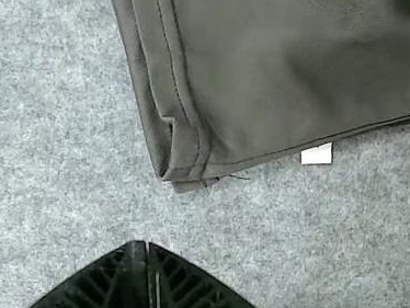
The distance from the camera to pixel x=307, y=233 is 23.2 cm.
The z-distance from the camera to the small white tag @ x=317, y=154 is 22.9 cm.
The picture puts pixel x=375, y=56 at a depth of 22.5 cm.
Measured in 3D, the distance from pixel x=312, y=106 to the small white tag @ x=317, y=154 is 2.1 cm.
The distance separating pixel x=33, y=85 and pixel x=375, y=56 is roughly 15.0 cm.
